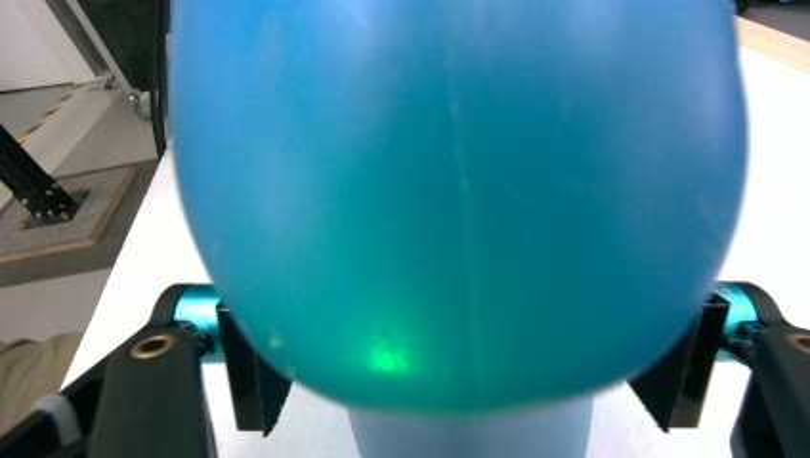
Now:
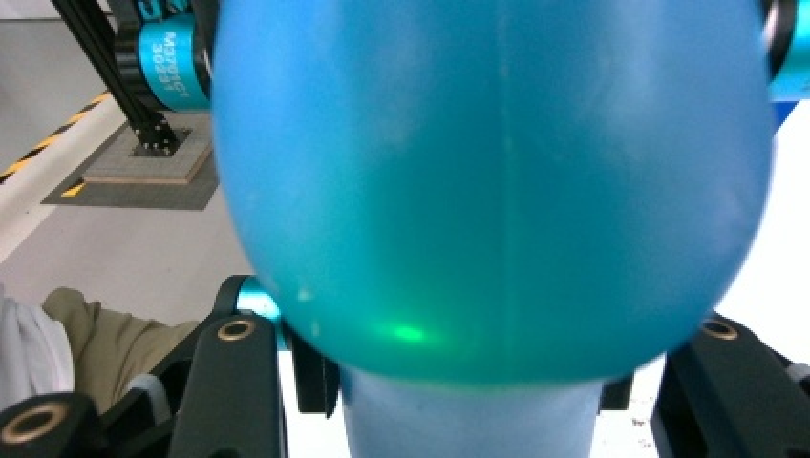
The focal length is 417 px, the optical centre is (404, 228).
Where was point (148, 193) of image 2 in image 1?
[48, 263]
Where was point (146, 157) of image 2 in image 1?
[40, 227]
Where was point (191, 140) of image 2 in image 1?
[91, 199]
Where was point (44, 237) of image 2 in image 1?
out of view
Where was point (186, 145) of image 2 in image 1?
[86, 206]
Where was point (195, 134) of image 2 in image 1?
[95, 193]
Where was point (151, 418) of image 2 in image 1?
on the gripper
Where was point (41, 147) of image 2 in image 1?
out of view
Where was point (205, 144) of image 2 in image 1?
[107, 200]
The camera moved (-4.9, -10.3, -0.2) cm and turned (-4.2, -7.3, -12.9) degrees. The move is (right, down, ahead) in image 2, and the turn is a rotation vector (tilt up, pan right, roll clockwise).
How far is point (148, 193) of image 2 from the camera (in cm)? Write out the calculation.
Same point in image 1: (48, 263)
Lens distortion: small
With the camera's turn undone = (48, 263) rotated by (4.2, 7.3, 12.9) degrees = (134, 163)
Parallax in y = 163 - 193 = -30 px
Pixels from centre = 163 - 228 = -65 px
Depth = (focal length · move down - pixels from centre · move ahead) / parallax = (417 · (-10.3) - (-65) · (-0.2)) / (-30) = (-4295.1 - 13) / (-30) = -4308.1 / (-30) = 143.6 cm
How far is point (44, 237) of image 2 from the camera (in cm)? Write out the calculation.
Same point in image 1: out of view, so can't triangulate
Estimated depth ≈ 133.2 cm
